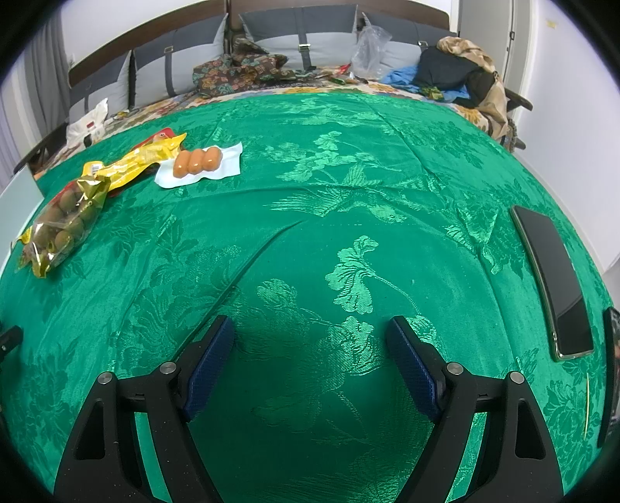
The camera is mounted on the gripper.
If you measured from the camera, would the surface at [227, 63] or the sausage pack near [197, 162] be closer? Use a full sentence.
When the surface at [227, 63] and the sausage pack near [197, 162] are compared by distance to the camera, the closer is the sausage pack near [197, 162].

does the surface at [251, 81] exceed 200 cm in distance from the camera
no

